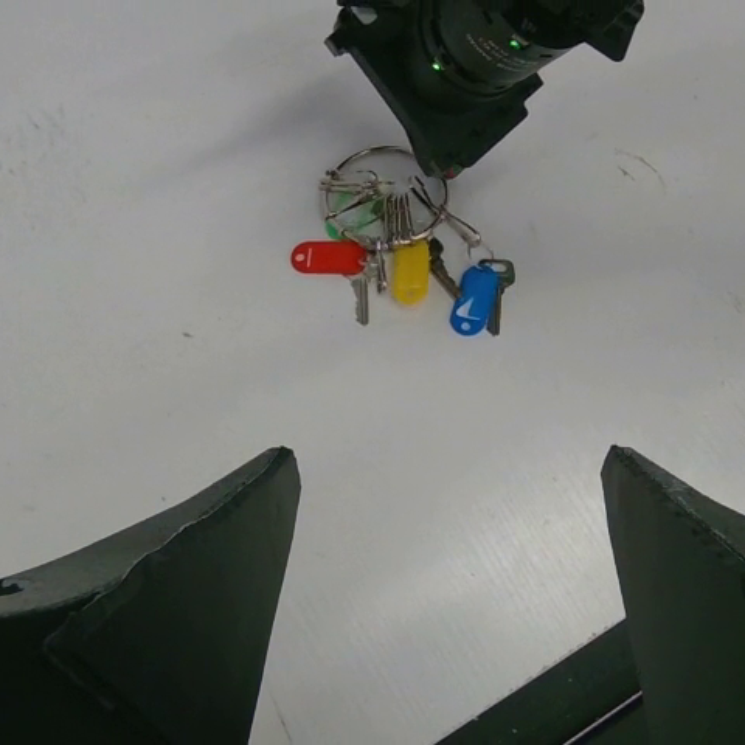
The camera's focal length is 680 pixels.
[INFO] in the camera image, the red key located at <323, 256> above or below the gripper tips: Above
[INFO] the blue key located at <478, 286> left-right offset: Right by 11 millimetres
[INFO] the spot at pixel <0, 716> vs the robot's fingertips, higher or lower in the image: Lower
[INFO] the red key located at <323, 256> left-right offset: Left by 88 millimetres
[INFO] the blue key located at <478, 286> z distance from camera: 420 millimetres
